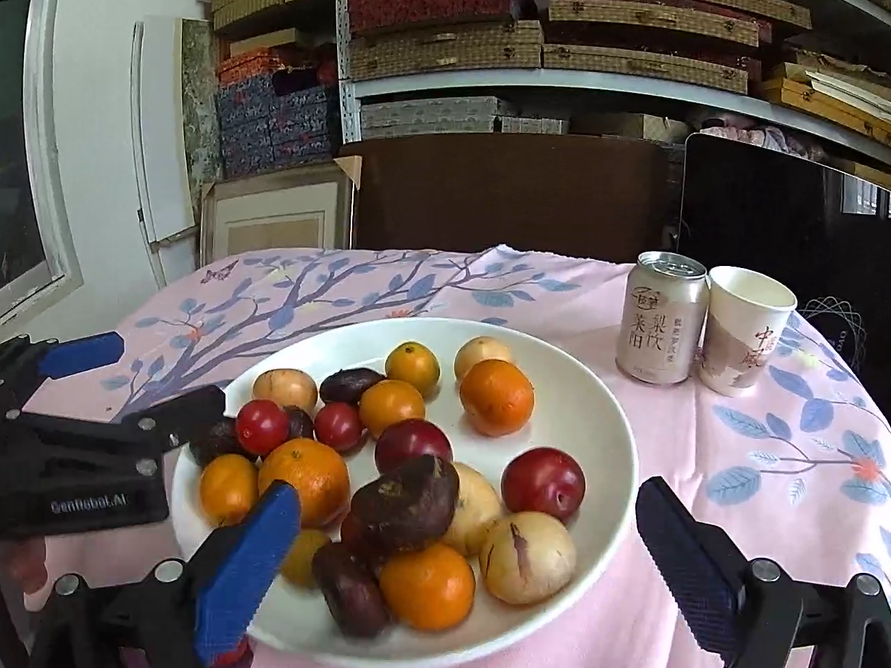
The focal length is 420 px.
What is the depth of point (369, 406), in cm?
23.6
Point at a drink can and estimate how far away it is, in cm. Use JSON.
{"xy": [666, 301], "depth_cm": 26.8}
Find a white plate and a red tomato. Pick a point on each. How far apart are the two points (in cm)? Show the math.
White plate: pixel (578, 418), depth: about 24.6 cm
Red tomato: pixel (544, 479), depth: about 18.2 cm
Offset in the image plane: about 3.7 cm
Depth offset = 24.6 - 18.2 = 6.4 cm
Straight-line distance = sqrt(offset in the image plane^2 + depth offset^2) = sqrt(3.7^2 + 6.4^2) = 7.4 cm
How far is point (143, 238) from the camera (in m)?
1.06
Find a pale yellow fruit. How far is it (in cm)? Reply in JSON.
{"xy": [480, 504], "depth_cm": 17.5}
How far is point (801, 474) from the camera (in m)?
0.20
